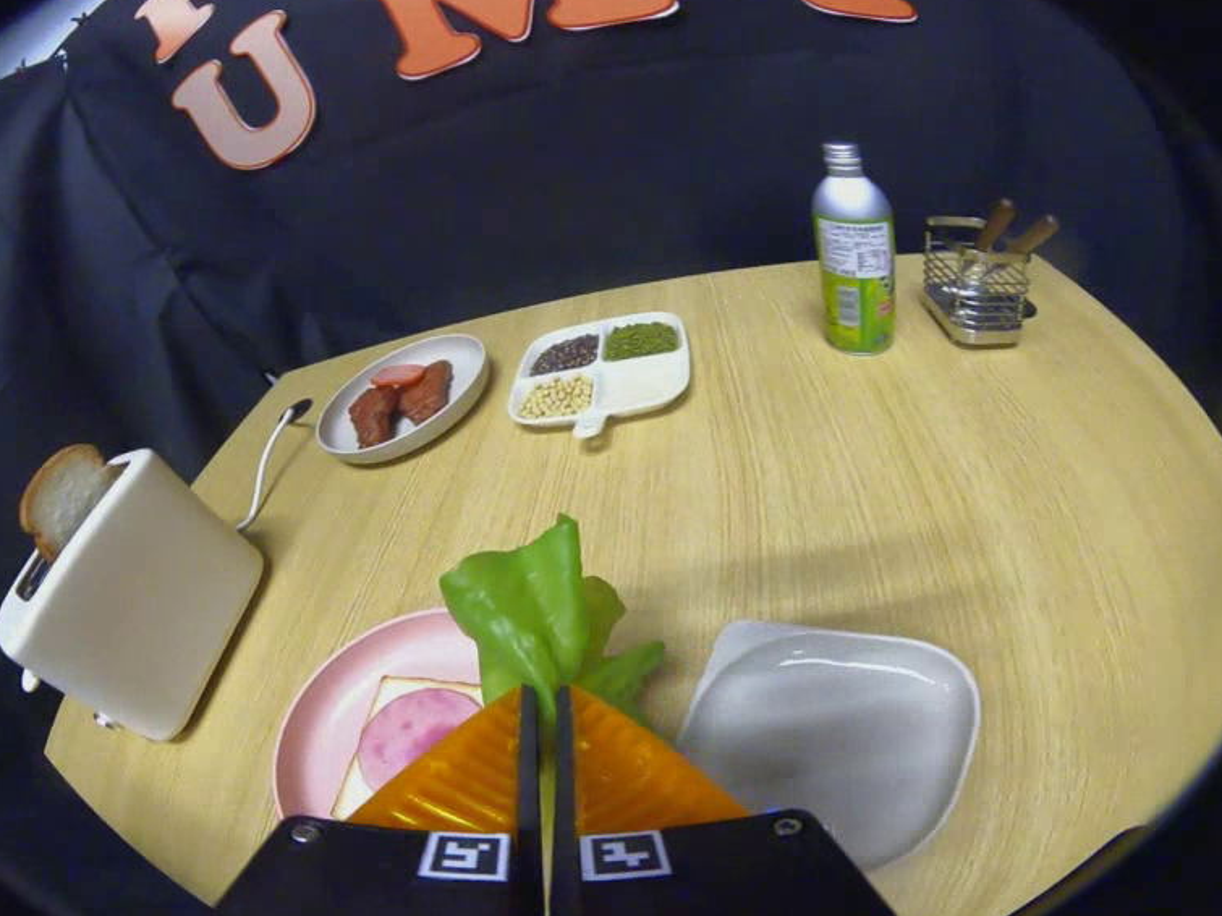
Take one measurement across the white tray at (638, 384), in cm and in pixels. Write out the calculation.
Physical size ~ 16.5 cm
Opposite edges: (506, 400), (688, 355)
Size in pixels = sqrt((688 - 506)**2 + (400 - 355)**2) = 187 px
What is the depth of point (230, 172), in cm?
65.6
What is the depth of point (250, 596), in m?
0.39
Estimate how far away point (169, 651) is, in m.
0.30
